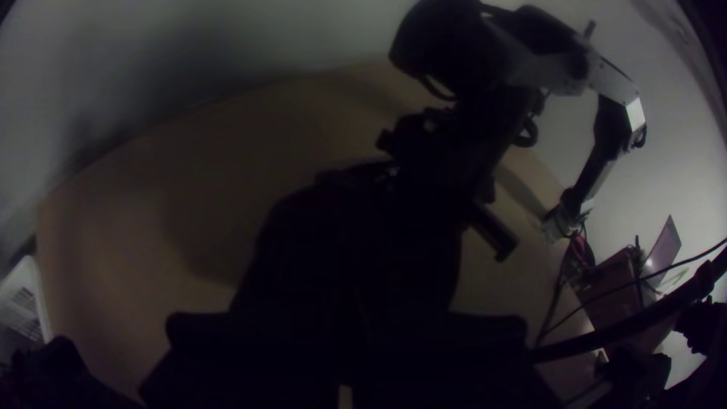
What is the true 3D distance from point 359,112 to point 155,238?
0.468 meters
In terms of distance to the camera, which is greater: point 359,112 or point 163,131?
point 359,112
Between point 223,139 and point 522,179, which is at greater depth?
point 522,179
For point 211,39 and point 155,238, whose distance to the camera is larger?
point 211,39
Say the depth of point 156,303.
0.256 meters
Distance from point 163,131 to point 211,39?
0.238 meters
